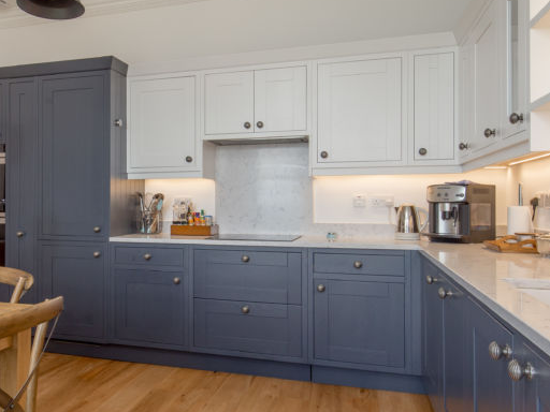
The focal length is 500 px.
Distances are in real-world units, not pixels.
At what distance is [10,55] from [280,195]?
116 inches

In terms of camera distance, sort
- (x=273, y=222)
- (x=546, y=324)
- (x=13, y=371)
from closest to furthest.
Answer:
(x=546, y=324) → (x=13, y=371) → (x=273, y=222)

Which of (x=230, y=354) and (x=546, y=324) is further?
(x=230, y=354)

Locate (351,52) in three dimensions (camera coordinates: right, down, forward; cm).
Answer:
(49, -104, 350)

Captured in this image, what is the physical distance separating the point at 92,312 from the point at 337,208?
1990mm

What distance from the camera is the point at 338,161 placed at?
3.54m

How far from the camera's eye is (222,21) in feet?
13.4

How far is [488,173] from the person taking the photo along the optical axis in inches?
143

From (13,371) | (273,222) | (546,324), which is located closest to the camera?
(546,324)

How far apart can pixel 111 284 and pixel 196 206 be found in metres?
0.95

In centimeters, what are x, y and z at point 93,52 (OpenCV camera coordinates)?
(-163, -138, 425)

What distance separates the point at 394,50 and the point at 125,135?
2.02m

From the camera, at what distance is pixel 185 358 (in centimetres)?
345

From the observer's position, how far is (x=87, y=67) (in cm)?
355

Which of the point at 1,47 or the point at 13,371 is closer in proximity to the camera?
the point at 13,371

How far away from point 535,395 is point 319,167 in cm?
247

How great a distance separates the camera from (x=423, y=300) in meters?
3.03

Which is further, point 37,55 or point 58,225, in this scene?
point 37,55

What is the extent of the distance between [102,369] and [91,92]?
2.03m

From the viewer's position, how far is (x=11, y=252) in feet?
11.9

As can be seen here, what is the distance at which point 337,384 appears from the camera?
329cm

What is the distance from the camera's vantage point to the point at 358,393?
10.4 feet

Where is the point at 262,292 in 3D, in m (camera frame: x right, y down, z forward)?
(-0.10, 0.58, 3.32)
